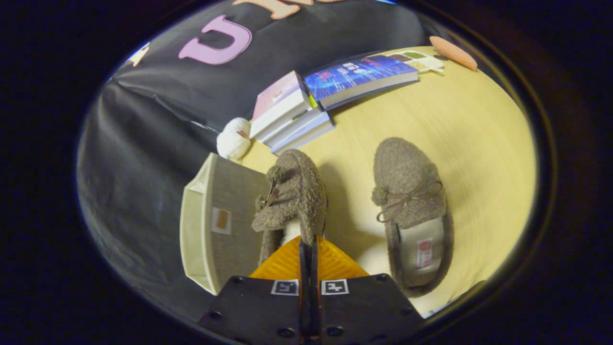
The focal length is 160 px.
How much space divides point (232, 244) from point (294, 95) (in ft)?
1.175

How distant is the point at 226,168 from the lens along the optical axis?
25.2cm

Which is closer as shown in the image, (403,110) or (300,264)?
(300,264)

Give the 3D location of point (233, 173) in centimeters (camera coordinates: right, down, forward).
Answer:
(-13.9, -1.1, 26.2)

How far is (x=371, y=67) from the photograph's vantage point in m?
0.277

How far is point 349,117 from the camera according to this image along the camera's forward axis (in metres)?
0.325

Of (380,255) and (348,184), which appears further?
(348,184)

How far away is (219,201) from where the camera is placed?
211 mm

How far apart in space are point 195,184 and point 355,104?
17.20 inches

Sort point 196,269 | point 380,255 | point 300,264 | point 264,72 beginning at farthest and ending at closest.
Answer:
point 264,72
point 196,269
point 380,255
point 300,264

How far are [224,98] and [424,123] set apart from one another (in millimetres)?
864

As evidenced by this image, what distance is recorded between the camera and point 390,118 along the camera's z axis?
10.38 inches

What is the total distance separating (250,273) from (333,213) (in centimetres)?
18.3

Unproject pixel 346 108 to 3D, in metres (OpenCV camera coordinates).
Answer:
(0.087, -0.197, 0.339)

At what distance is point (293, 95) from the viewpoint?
0.313 meters

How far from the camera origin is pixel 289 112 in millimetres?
301

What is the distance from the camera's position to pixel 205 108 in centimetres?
64.5

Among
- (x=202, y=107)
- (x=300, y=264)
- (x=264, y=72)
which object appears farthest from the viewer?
(x=202, y=107)

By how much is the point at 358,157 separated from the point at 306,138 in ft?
0.463

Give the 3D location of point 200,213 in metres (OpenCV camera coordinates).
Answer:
(-0.298, 0.108, 0.343)

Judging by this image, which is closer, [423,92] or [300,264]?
[300,264]

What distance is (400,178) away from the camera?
0.520 ft

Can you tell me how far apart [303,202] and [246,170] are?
19.7 cm
